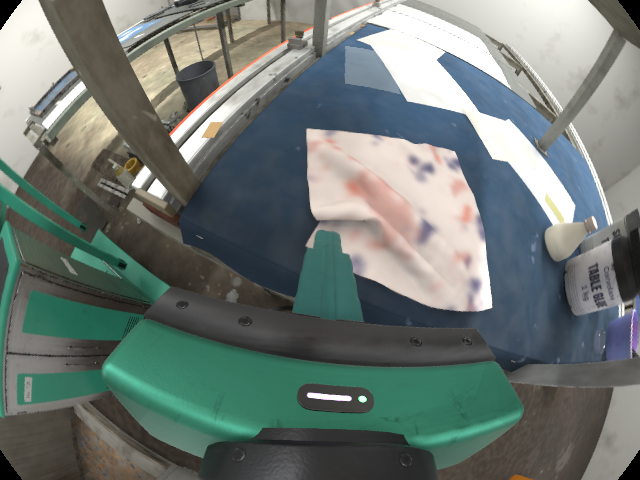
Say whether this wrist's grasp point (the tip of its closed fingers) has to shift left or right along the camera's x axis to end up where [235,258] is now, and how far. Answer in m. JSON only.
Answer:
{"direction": "left", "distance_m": 0.099}

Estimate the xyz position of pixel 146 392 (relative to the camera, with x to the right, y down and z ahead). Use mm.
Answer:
(-41, 36, 35)

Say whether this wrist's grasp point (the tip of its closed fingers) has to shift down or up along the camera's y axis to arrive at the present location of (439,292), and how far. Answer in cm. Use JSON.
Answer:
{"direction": "down", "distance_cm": 5.3}

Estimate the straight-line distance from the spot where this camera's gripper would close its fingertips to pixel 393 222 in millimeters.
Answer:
94

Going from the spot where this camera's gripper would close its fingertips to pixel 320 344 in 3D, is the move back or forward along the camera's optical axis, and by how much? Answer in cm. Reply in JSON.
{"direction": "back", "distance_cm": 14.3}

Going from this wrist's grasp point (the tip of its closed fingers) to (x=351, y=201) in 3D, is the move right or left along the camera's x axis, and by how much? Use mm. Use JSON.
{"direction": "right", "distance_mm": 28}

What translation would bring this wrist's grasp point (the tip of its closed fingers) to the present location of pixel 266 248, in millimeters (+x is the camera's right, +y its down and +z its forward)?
(-61, 6, 27)

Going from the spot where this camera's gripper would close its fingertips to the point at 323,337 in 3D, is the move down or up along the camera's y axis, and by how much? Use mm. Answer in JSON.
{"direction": "down", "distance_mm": 28}

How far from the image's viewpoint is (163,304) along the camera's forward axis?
65 mm

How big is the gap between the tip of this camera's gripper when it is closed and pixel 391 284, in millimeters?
84

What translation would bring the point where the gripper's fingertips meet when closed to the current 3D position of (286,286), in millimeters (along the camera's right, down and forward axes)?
(-42, 47, 36)

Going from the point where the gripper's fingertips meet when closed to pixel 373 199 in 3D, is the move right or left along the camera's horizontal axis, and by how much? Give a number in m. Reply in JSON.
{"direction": "right", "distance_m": 0.057}

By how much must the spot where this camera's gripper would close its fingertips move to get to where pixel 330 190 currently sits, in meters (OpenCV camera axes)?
(0.007, -0.061, 0.056)

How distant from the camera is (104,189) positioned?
102.6 centimetres

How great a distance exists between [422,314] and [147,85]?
2766 millimetres

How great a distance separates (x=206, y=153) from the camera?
29.2 cm

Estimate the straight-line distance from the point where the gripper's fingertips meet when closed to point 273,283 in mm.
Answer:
81

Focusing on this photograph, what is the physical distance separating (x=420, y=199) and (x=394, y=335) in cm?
23.9

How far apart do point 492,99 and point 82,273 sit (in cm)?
119.9

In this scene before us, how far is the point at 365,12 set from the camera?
631 millimetres
